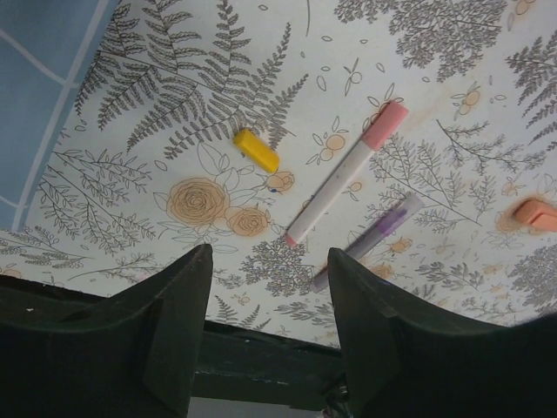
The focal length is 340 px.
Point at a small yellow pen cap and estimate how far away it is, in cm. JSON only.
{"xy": [246, 141], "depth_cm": 19.8}
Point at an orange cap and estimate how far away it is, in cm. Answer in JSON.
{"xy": [536, 213], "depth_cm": 29.2}
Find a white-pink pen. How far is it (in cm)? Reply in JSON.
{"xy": [395, 112], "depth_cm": 20.9}
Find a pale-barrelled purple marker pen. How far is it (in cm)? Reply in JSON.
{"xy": [401, 213], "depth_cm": 26.6}
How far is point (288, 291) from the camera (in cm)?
31.0
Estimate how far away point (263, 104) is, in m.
0.194
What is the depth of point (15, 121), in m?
0.160
